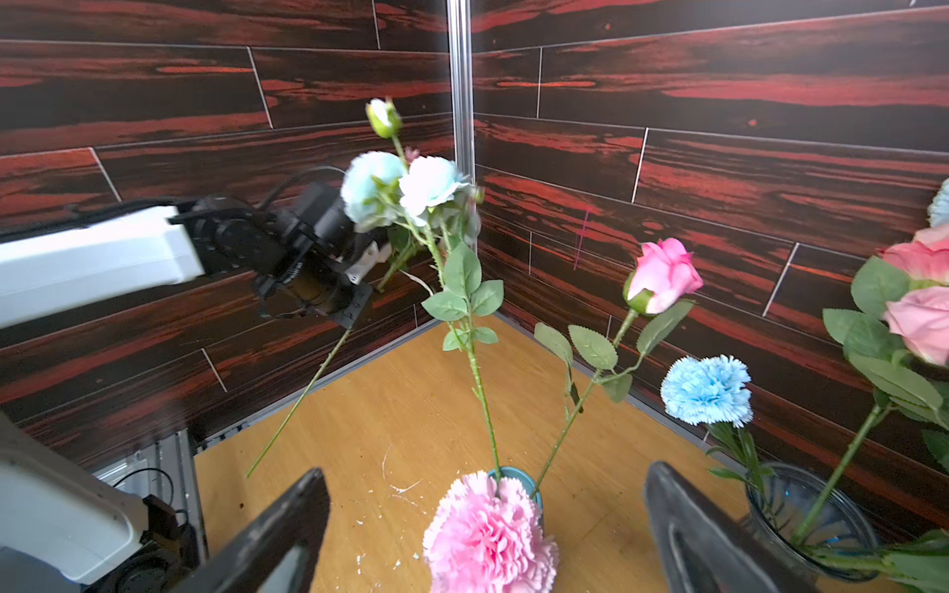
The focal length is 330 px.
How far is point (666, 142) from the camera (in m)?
0.508
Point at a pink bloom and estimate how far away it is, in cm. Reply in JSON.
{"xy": [489, 552], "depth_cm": 18.0}
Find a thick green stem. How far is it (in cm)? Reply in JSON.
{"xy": [858, 441], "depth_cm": 31.5}
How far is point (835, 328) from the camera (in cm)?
34.3
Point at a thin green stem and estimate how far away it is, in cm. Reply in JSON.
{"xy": [252, 466], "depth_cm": 60.7}
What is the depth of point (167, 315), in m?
0.590
